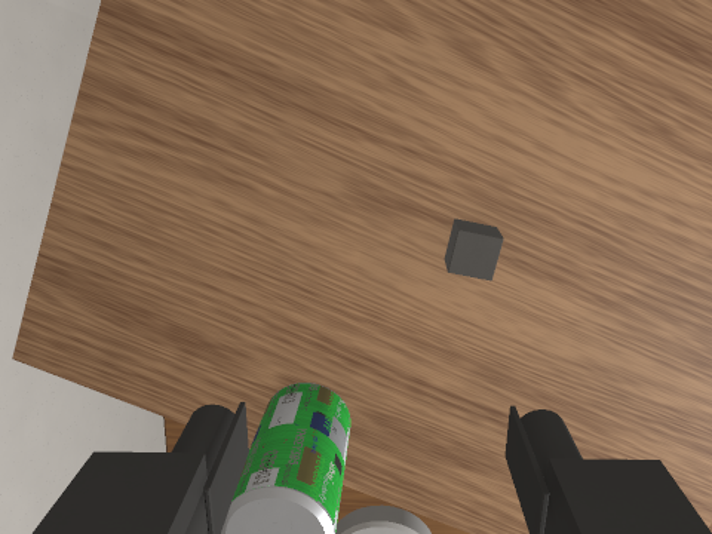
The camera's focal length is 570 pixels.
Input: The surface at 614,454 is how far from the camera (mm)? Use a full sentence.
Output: Looking through the camera, the surface at 614,454 is about 434 millimeters away.
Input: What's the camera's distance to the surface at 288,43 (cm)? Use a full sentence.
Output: In camera coordinates, the surface at 288,43 has a depth of 35.7 centimeters.
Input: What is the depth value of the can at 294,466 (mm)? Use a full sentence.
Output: The camera sees the can at 294,466 at a depth of 339 millimeters.
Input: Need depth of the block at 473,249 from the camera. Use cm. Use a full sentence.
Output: The block at 473,249 has a depth from the camera of 36.0 centimeters.
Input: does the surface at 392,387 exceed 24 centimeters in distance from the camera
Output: yes
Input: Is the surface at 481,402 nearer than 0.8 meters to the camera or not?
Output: yes
